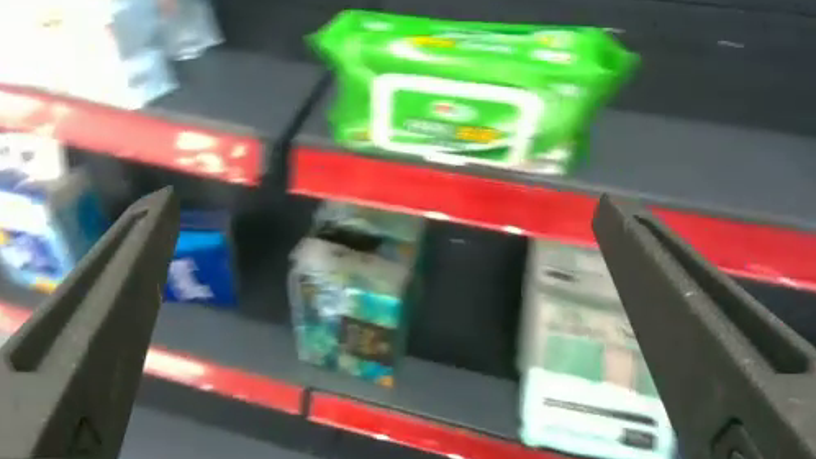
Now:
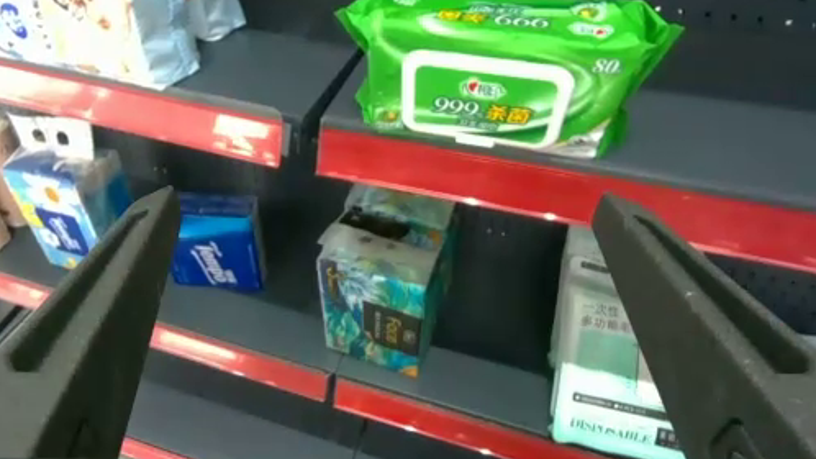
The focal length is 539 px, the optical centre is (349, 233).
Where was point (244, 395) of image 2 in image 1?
[215, 411]
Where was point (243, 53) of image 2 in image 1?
[217, 72]
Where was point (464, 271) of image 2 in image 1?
[434, 281]
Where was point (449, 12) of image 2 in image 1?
[420, 37]
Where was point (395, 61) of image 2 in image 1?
[367, 83]
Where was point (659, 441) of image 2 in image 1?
[627, 442]
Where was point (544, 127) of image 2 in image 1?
[510, 146]
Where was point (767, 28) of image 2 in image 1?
[711, 50]
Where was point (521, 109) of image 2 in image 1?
[488, 129]
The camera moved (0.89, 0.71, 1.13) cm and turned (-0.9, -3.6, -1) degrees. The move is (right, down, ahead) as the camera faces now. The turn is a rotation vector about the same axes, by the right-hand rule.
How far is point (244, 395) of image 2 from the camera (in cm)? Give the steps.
Same point in image 1: (215, 411)
Lens distortion: small
With the camera's turn undone = (215, 411) rotated by (0.9, 3.6, 1) degrees = (248, 397)
Disparity in x = 248 - 244 = 4 px, too small to triangulate
Depth ≈ 123.9 cm
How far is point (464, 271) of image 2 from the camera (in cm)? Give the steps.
Same point in image 1: (434, 281)
Lens distortion: small
With the camera's turn undone = (434, 281) rotated by (0.9, 3.6, 1) degrees = (468, 275)
Disparity in x = 468 - 464 = 4 px, too small to triangulate
Depth ≈ 87.8 cm
